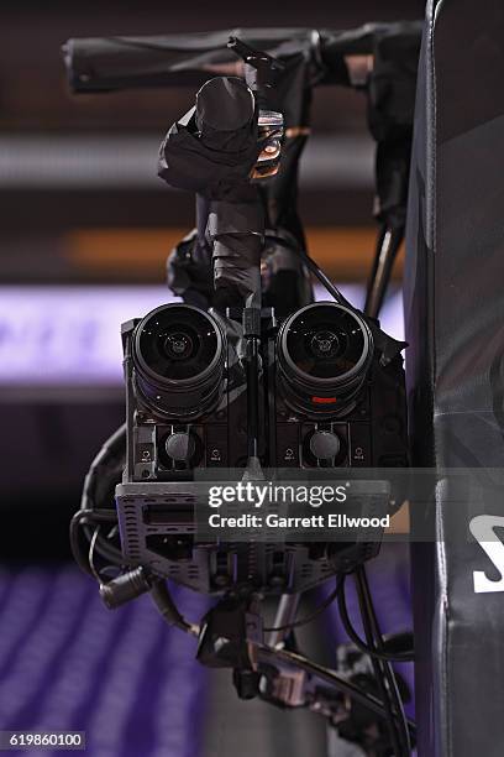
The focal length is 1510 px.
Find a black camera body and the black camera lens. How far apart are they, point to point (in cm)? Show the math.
Black camera body: at (210, 431), depth ≈ 125.3 cm
Black camera lens: at (179, 360), depth ≈ 122.2 cm
Offset in the image plane ≈ 6.3 cm
Depth offset = 125.3 − 122.2 = 3.1 cm
Distance = √(offset in the image plane² + depth offset²) = √(6.3² + 3.1²) = 7.0 cm
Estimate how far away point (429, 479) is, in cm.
125.5
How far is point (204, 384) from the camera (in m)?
1.210
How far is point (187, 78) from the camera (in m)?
1.551
